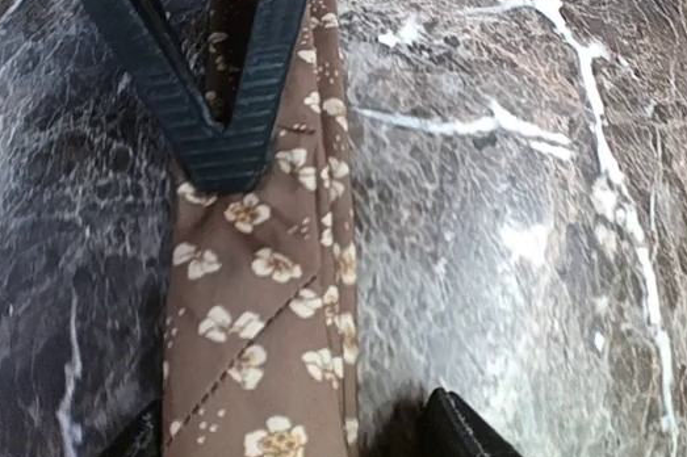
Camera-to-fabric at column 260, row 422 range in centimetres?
7.5 cm
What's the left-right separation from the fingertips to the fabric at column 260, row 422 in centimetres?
left 0.9 cm
